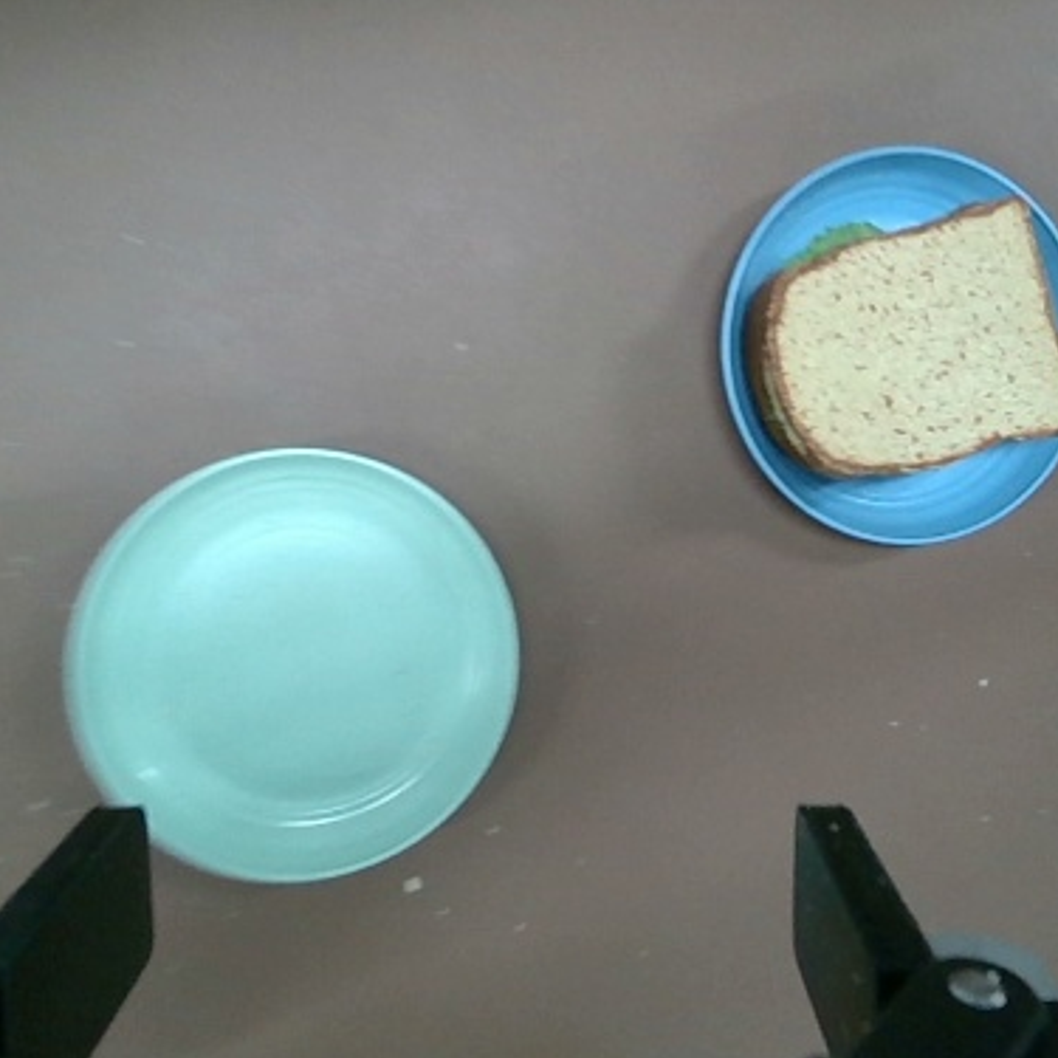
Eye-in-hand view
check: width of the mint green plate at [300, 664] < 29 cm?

Yes.

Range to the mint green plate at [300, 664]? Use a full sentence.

Relative to the camera, the mint green plate at [300, 664] sits at a depth of 51.4 cm.

